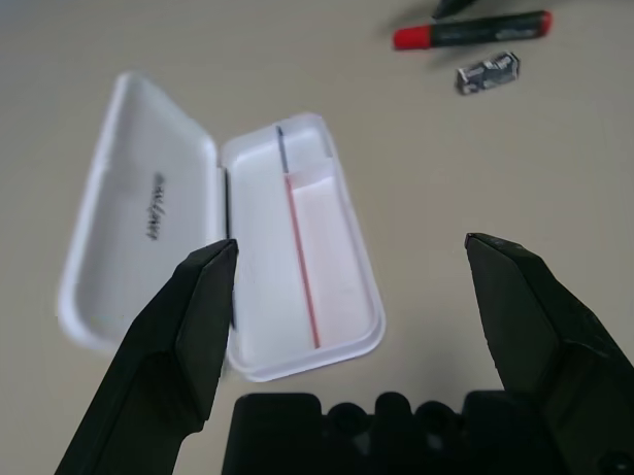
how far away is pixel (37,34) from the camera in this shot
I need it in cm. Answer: 68.1
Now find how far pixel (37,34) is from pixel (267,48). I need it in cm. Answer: 50.1
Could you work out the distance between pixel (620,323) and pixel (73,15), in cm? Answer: 86.2
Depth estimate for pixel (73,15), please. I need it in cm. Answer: 69.3
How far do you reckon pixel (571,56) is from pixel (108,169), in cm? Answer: 33.2
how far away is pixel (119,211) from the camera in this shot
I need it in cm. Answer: 21.5
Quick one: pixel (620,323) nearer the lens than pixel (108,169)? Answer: Yep.
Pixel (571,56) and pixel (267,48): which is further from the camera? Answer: pixel (267,48)
